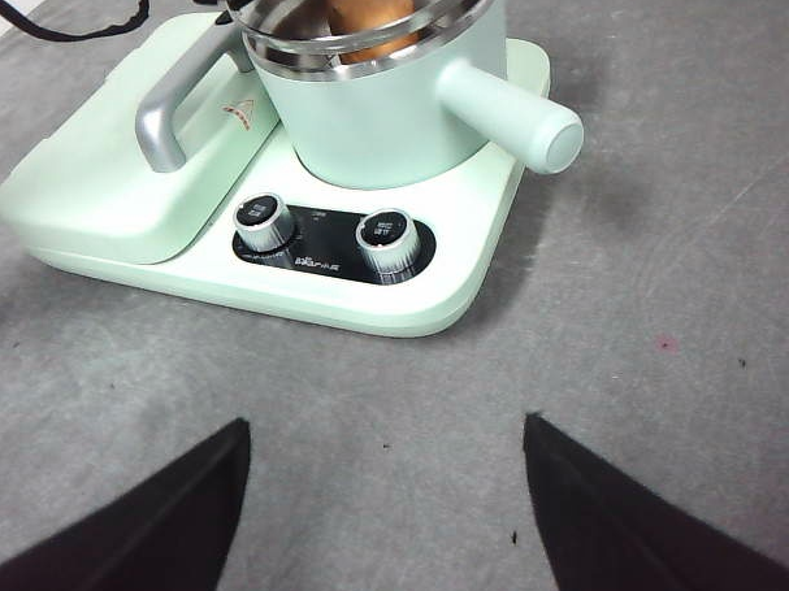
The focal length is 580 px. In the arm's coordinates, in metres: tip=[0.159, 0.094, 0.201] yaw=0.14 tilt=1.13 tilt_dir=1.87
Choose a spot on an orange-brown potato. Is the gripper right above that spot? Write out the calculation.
Orange-brown potato: at (365, 11)
Spot straight below the gripper: below the picture
Error right in the picture ≈ -0.022 m
Error up in the picture ≈ 0.294 m
Picture right, in the arm's axes = (cos(yaw), sin(yaw)) = (cos(0.14), sin(0.14)) = (0.990, 0.140)
Picture up, in the arm's axes = (-sin(yaw), cos(yaw)) = (-0.140, 0.990)
Move = error right · picture right + error up · picture up = -0.022 · (0.990, 0.140) + 0.294 · (-0.140, 0.990) = (-0.063, 0.288) m
Target = tip + move = (0.159, 0.094) + (-0.063, 0.288) = (0.096, 0.382) m
Length of the move = √((-0.063)² + 0.288²) = 0.295 m
Lined up (within 0.02 m)? 0.295 ≥ 0.02, so no
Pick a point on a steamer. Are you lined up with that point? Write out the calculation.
Steamer: at (388, 108)
Spot straight below the gripper: below the picture
Error right in the picture ≈ -0.018 m
Error up in the picture ≈ 0.234 m
Picture right, in the arm's axes = (cos(yaw), sin(yaw)) = (cos(0.14), sin(0.14)) = (0.990, 0.140)
Picture up, in the arm's axes = (-sin(yaw), cos(yaw)) = (-0.140, 0.990)
Move = error right · picture right + error up · picture up = -0.018 · (0.990, 0.140) + 0.234 · (-0.140, 0.990) = (-0.051, 0.229) m
Target = tip + move = (0.159, 0.094) + (-0.051, 0.229) = (0.108, 0.323) m
Length of the move = √((-0.051)² + 0.229²) = 0.235 m
Lined up (within 0.02 m)? 0.235 ≥ 0.02, so no
